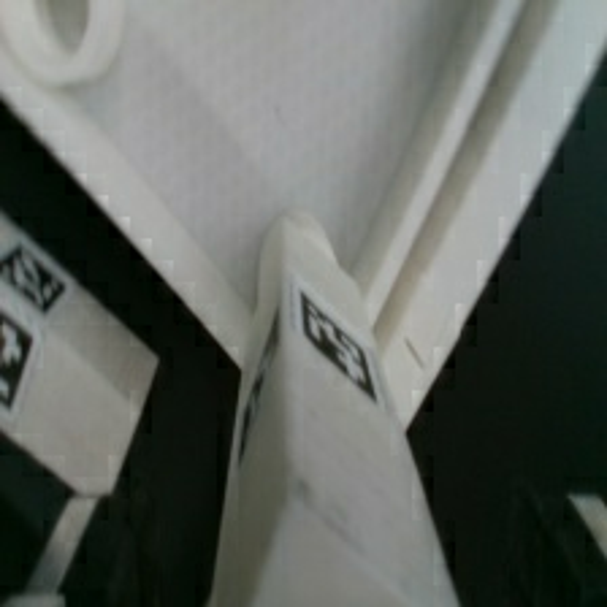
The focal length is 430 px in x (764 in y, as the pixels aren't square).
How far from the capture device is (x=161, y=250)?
15.7cm

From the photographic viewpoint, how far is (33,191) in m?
0.173

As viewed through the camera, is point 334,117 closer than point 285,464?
No

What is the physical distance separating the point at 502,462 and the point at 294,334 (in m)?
0.166

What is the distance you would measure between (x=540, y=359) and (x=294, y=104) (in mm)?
139

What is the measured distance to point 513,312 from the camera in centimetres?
20.4

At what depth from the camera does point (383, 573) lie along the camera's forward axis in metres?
0.061

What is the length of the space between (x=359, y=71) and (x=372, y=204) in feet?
0.104

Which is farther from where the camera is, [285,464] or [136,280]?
[136,280]

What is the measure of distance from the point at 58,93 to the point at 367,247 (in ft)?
0.407

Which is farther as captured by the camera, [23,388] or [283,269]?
[23,388]

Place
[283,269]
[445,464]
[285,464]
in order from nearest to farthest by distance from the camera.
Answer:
[285,464] → [283,269] → [445,464]

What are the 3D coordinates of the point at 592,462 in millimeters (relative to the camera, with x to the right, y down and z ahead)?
(148, 48, 224)

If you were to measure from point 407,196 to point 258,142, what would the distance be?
6.3cm

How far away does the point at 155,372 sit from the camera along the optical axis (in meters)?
0.192

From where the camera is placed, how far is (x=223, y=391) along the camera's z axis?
0.196m

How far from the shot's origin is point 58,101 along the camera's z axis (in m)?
0.153

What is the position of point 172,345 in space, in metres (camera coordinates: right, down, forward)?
(-0.060, 0.012, 0.190)

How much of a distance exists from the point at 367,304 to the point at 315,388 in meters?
0.093

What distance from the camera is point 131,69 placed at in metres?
0.166

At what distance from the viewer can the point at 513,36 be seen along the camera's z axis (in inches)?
6.32

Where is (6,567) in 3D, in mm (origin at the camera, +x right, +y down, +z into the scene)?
(-140, 71, 199)

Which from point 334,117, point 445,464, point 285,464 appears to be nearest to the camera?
point 285,464
